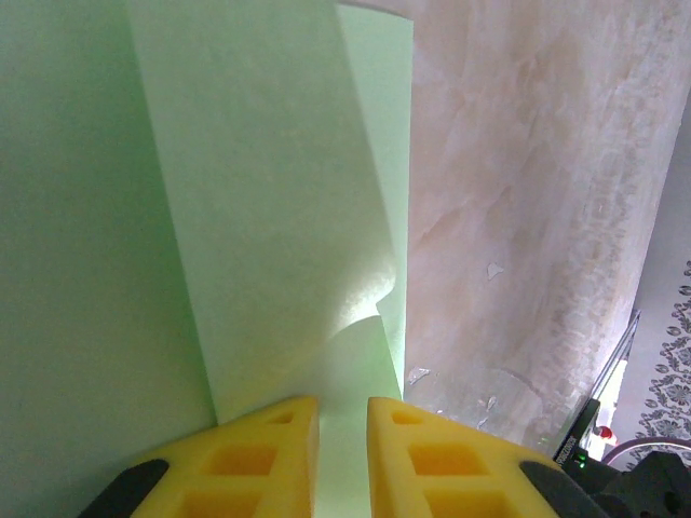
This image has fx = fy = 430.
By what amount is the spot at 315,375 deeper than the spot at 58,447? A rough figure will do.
0.04 m.
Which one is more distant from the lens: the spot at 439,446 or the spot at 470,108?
The spot at 470,108.
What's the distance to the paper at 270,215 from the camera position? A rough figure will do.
0.07 m.
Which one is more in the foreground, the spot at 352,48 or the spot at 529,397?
The spot at 352,48.
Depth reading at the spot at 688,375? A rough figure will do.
0.56 m.
